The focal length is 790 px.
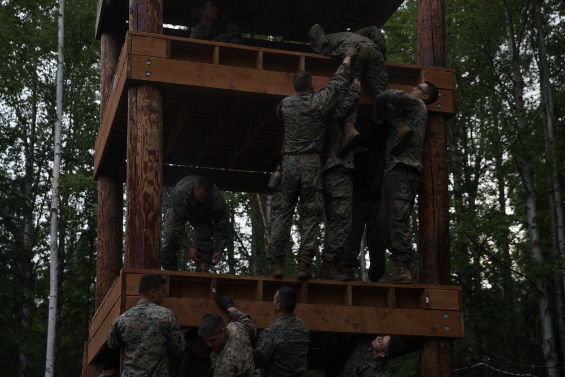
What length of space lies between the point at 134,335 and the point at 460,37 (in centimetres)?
2185

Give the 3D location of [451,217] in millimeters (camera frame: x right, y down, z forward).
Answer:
(6216, 1079, 28969)

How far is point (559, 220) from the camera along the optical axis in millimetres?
22484

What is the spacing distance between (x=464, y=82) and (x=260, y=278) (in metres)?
21.8

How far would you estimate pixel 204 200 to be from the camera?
10.8m

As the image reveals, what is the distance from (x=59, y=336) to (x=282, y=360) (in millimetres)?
23917

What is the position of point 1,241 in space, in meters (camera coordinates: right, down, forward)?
(-9.35, 1.77, 26.22)

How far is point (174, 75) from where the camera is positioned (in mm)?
9500

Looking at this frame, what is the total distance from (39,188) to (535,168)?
1803cm

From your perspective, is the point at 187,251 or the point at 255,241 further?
the point at 255,241

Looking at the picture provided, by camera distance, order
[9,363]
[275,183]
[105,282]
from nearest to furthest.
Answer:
1. [275,183]
2. [105,282]
3. [9,363]

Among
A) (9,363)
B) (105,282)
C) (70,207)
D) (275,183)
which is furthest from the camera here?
(70,207)

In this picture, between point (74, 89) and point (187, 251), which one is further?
point (74, 89)

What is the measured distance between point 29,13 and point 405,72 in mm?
23952

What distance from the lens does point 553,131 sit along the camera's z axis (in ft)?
82.2

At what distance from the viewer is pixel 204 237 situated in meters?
11.7

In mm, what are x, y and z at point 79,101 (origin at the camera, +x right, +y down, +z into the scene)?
(-8151, -3501, 31734)

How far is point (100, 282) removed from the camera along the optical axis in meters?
12.4

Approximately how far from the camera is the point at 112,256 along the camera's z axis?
1248cm

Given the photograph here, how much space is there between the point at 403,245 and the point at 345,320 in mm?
1336

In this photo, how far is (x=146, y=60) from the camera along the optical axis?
9391 mm

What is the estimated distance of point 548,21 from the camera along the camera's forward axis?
26.8 m

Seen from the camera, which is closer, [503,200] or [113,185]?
[113,185]
